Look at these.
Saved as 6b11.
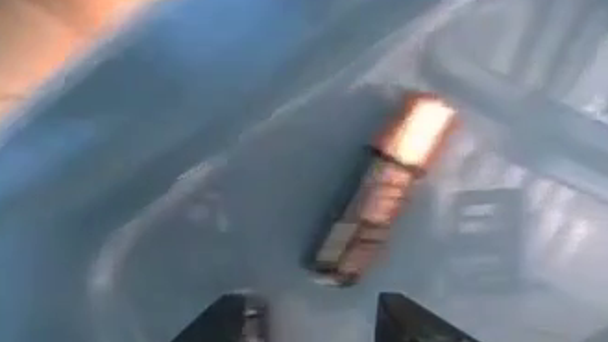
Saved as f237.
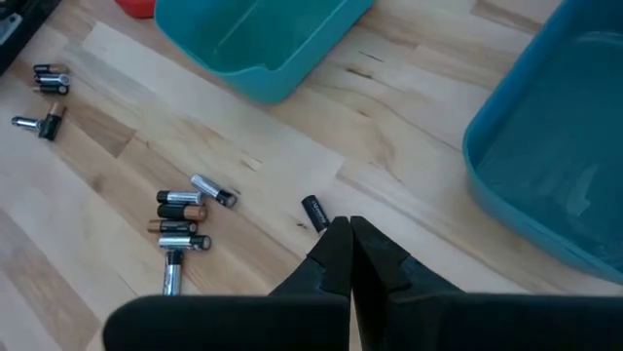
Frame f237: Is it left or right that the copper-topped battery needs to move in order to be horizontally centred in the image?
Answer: right
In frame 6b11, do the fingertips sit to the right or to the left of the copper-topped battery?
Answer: left
